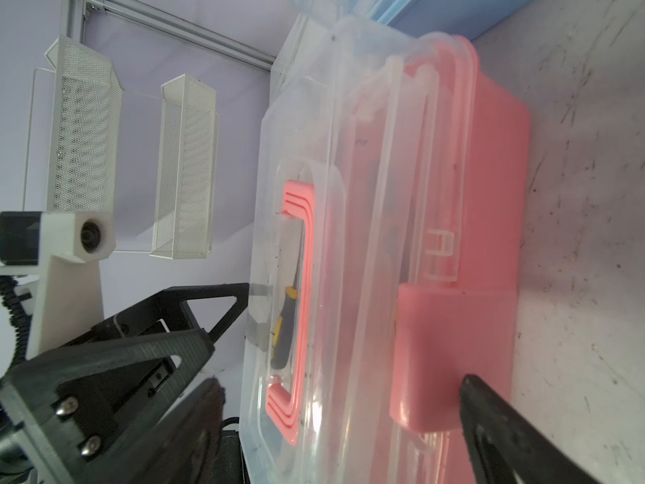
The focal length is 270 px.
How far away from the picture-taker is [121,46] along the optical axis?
0.61 metres

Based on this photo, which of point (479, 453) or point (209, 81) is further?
point (209, 81)

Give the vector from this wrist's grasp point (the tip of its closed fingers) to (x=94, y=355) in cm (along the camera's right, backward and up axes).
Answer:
(-12.0, -4.8, -0.4)

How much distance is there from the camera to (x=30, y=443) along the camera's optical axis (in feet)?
0.44

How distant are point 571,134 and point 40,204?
777 mm

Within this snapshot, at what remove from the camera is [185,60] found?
66.1cm

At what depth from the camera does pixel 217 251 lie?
716mm

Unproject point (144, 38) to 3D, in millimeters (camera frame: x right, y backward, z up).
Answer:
(-397, -624, 424)

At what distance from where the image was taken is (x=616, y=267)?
121 mm

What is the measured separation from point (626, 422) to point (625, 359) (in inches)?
1.02

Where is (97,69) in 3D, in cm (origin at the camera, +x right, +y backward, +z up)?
(-39.7, -49.9, 28.5)

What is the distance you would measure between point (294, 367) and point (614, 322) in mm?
159

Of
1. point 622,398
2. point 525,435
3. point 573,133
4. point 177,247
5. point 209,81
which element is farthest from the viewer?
point 209,81

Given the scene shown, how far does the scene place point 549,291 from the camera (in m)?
0.14

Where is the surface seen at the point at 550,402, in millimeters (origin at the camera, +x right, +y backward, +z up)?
(123, -140, -81)

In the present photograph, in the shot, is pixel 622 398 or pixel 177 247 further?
pixel 177 247

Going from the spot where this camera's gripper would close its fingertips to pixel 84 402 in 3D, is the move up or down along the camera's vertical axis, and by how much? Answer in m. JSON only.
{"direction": "down", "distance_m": 0.026}

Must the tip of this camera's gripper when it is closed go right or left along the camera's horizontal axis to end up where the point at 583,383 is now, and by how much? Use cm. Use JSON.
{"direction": "right", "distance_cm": 12.5}

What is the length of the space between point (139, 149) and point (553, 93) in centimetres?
72.2

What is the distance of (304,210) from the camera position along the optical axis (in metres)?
0.14

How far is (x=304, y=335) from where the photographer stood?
0.449 feet

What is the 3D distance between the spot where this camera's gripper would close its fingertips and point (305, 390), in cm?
4.5

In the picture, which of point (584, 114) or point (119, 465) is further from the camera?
point (584, 114)

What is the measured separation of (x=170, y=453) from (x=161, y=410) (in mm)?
98

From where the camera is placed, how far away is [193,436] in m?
0.08

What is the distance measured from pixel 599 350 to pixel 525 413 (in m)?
0.05

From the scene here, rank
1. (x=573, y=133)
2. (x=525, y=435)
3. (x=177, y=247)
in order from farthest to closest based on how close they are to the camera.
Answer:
(x=177, y=247)
(x=573, y=133)
(x=525, y=435)
